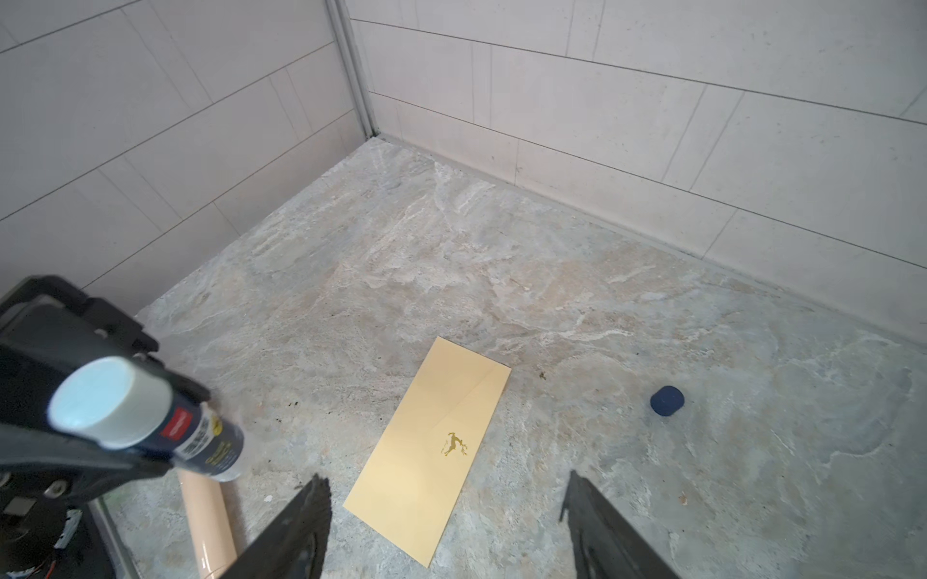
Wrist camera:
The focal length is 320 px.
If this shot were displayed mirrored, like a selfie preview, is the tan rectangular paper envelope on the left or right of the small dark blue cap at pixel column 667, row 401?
right
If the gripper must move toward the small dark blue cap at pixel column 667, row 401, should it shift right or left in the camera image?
right
